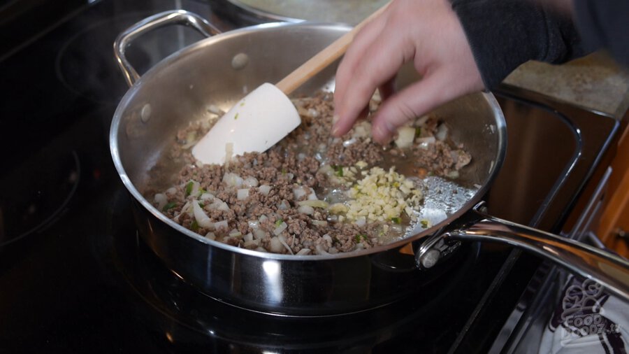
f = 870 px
[request] Determine whether the minced garlic at (382, 196) is narrower than 0.12 metres.
[A] Yes
[B] No
[reply] [A] Yes
